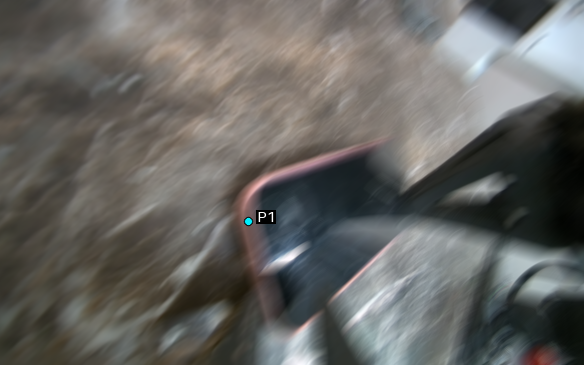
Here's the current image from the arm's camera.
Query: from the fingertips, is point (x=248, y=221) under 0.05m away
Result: Yes.
